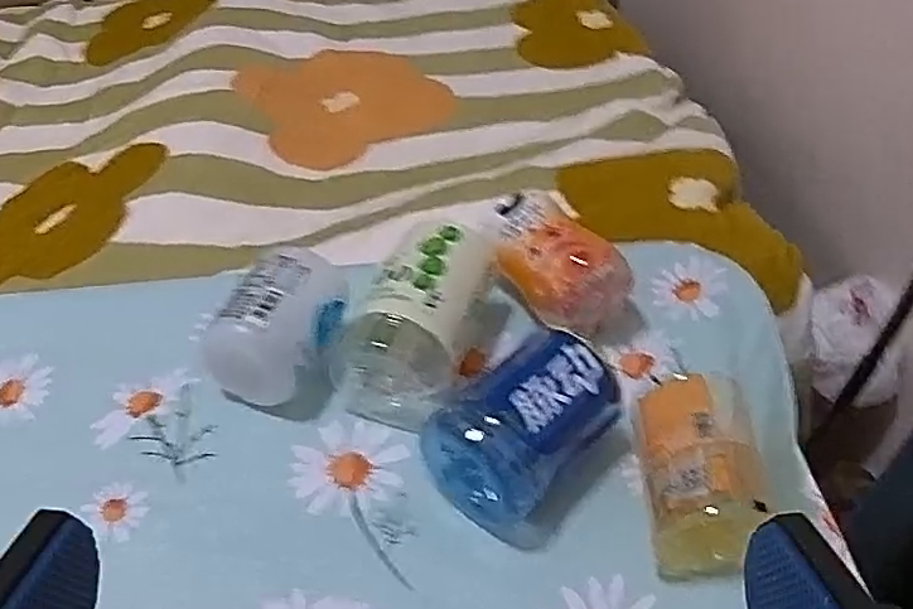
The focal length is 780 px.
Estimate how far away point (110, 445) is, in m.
0.412
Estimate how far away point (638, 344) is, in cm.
44.9
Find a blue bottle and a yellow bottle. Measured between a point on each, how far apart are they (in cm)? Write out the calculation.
Blue bottle: pixel (500, 441), depth ≈ 33.6 cm
Yellow bottle: pixel (696, 441), depth ≈ 33.1 cm
Difference across the image ≈ 9.0 cm
Depth difference = 33.6 − 33.1 = 0.5 cm
Straight-line distance = √(difference across the image² + depth difference²) = √(9.0² + 0.5²) = 9.0 cm
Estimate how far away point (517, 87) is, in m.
0.993
